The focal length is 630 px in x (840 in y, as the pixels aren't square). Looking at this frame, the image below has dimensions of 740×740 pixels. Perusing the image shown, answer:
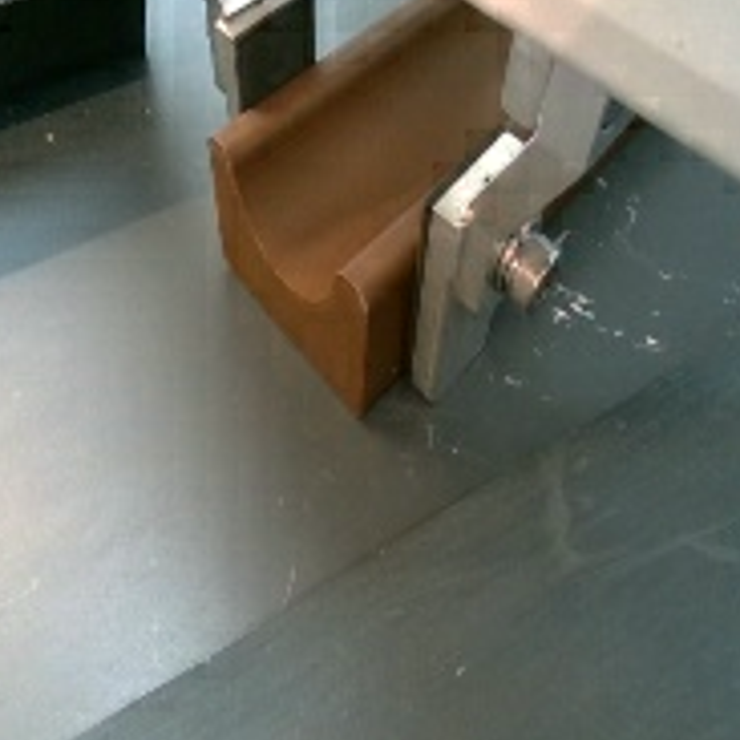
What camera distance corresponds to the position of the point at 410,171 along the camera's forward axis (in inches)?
5.70

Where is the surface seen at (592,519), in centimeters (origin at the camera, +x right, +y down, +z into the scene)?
(3.3, 1.7, 9.6)

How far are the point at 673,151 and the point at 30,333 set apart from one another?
170 millimetres

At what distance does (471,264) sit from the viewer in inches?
4.16

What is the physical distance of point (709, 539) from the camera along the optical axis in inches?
3.34

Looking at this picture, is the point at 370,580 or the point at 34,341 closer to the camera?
the point at 370,580

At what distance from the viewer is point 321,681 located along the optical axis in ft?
0.283

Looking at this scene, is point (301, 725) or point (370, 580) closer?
point (301, 725)

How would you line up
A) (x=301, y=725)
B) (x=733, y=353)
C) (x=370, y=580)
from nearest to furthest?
(x=301, y=725), (x=370, y=580), (x=733, y=353)

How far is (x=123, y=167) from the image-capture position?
0.543 feet

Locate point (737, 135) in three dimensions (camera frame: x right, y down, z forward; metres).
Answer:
(0.037, -0.018, 0.067)

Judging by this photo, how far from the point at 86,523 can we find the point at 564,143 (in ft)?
0.328

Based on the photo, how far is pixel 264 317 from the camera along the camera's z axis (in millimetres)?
145

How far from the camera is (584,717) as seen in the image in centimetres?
6.8

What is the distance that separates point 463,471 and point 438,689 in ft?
0.180

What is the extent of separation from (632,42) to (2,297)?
137 millimetres

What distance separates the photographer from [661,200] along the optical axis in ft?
0.557

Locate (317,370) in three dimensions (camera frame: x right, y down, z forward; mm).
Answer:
(-12, 0, 137)

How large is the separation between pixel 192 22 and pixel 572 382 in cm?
14.3

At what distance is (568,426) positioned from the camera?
0.447 ft

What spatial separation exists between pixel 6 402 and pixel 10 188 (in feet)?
0.175

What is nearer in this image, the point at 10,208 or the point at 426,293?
the point at 426,293

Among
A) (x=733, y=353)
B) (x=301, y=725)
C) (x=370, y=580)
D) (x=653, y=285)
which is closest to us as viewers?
(x=301, y=725)
